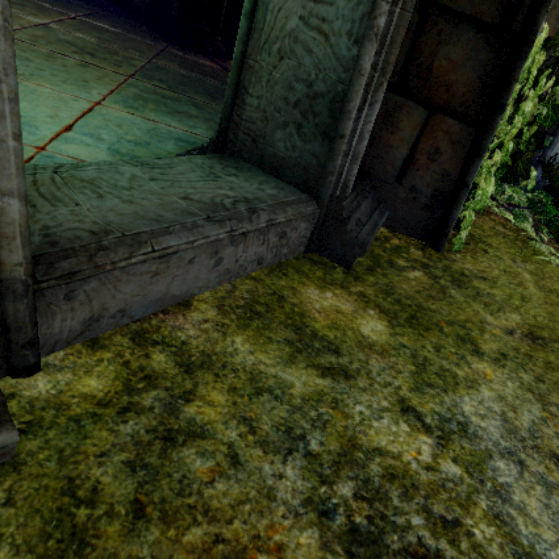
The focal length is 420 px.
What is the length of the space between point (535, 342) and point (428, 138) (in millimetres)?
1514

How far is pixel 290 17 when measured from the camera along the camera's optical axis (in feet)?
7.19

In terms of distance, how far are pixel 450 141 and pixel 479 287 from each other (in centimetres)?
100

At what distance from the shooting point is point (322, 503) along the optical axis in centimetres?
121

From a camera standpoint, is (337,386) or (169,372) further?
(337,386)

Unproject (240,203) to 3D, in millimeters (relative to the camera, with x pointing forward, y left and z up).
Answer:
(2067, 185, 352)

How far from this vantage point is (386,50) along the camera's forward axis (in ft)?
7.14

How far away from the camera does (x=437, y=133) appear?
115 inches

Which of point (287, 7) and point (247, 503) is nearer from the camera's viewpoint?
point (247, 503)

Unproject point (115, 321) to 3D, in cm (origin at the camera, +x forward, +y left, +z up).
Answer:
(156, 60, -16)

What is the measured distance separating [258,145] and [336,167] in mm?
485

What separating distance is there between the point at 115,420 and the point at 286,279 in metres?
1.20

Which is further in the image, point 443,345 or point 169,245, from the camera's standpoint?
point 443,345

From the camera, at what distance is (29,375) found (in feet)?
4.26

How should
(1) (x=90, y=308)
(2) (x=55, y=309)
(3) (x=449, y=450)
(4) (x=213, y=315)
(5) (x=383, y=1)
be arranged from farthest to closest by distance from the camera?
(5) (x=383, y=1)
(4) (x=213, y=315)
(3) (x=449, y=450)
(1) (x=90, y=308)
(2) (x=55, y=309)

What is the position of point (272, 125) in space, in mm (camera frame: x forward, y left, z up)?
(2420, 32, 830)

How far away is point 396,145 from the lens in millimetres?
3033

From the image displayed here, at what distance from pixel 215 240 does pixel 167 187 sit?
383 mm

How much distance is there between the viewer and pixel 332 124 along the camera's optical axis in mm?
2268

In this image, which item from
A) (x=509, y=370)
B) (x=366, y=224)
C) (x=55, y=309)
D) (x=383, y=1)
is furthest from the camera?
(x=366, y=224)

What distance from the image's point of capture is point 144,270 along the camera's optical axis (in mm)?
1540

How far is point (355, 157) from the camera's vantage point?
243 cm

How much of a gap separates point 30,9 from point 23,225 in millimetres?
5702
